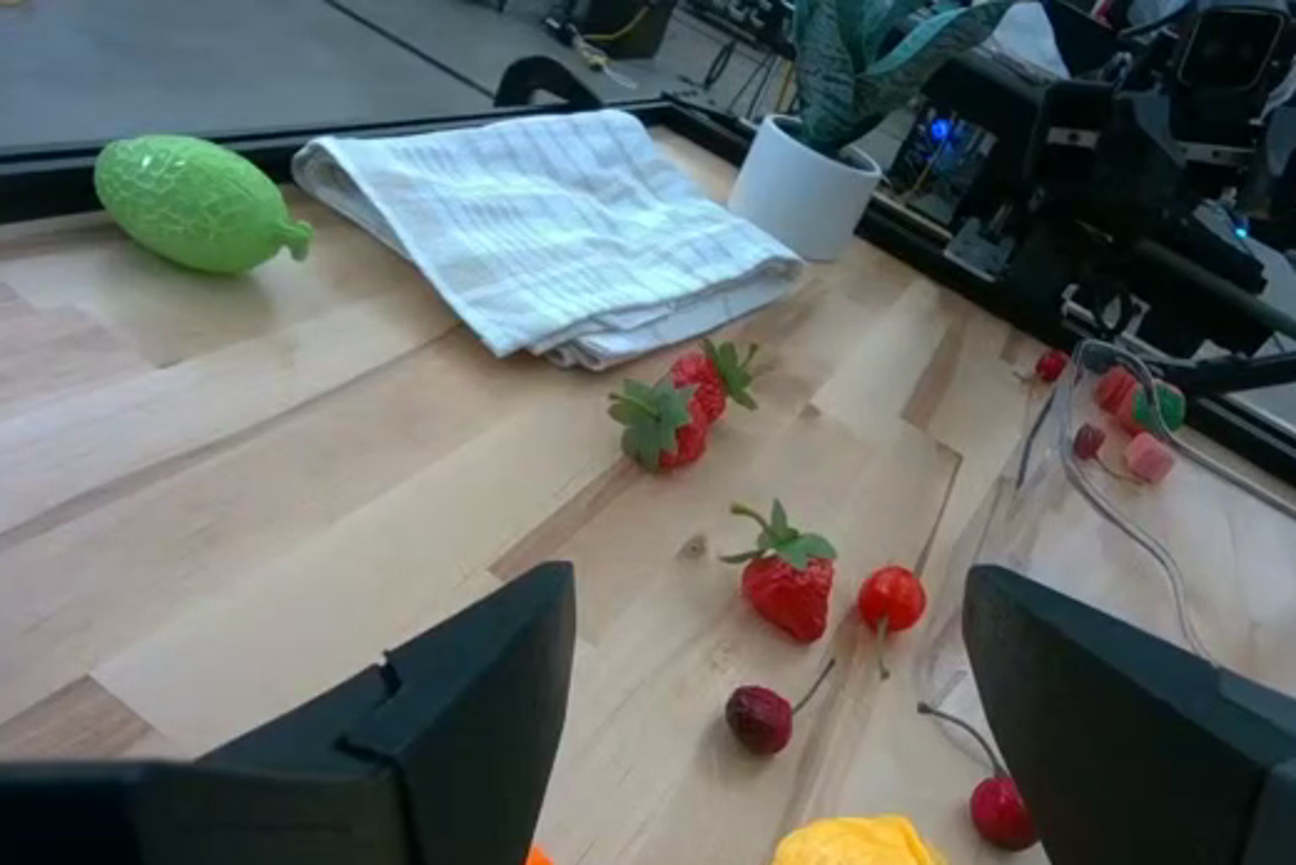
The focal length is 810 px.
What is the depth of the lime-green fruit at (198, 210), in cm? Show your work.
Actual size: about 4.6 cm
Edge pixels: (174, 260), (228, 151)
Size in the image = sqrt((228 - 174)^2 + (260 - 151)^2) = 122 px
Distance = focal length * actual size / size in the image = 810 * 4.6 / 122 = 30.5 cm
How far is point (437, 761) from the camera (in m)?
0.06
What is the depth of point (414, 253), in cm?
34.8
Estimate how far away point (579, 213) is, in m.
0.44
